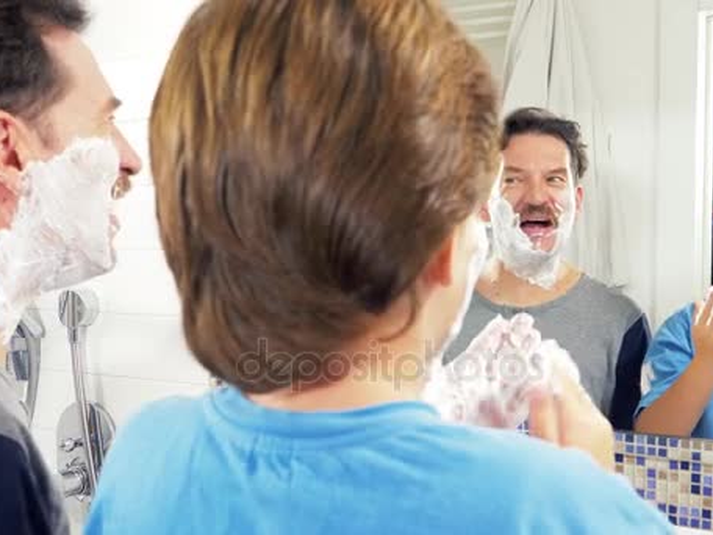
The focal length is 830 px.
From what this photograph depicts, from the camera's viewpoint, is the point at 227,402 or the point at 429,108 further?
the point at 227,402

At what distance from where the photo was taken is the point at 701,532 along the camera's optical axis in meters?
1.17

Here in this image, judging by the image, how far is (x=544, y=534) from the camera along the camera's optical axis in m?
0.46

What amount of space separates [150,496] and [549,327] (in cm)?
80

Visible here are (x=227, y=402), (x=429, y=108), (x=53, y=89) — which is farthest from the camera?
(x=53, y=89)

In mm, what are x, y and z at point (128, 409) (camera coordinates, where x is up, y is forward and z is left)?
(-293, 1742, 470)

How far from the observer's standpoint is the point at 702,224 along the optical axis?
3.68 feet

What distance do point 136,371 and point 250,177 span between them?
4.33 ft

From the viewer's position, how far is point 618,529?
0.47 meters

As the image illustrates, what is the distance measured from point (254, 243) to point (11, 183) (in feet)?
2.29

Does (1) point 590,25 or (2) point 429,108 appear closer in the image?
(2) point 429,108

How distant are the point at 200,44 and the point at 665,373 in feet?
2.94

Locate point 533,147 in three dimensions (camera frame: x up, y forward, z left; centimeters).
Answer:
(18, 123, -26)

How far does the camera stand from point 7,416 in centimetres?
91

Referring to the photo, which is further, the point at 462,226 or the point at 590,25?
the point at 590,25

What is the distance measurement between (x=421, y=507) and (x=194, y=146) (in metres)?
0.25

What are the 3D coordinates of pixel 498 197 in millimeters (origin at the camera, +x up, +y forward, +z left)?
(105, 1245, -213)

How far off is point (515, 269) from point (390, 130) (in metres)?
0.80

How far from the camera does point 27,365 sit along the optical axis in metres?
1.86

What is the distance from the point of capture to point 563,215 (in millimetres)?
1213

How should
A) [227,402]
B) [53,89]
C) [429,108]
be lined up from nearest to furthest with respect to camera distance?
[429,108]
[227,402]
[53,89]

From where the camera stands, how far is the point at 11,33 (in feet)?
3.39

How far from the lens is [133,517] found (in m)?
0.58
